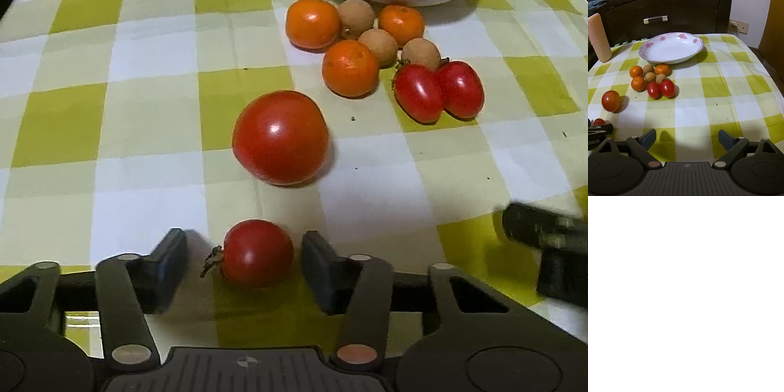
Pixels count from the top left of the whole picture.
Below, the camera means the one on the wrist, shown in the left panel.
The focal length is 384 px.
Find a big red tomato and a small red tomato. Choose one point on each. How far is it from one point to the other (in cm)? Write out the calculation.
Big red tomato: pixel (281, 138), depth ≈ 15.4 cm
Small red tomato: pixel (258, 252), depth ≈ 14.0 cm
Gap across the image ≈ 4.4 cm
Depth gap = 15.4 − 14.0 = 1.4 cm
Straight-line distance = √(gap across the image² + depth gap²) = √(4.4² + 1.4²) = 4.6 cm
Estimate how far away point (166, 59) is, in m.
0.224
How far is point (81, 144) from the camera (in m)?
0.191
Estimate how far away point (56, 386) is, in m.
0.048
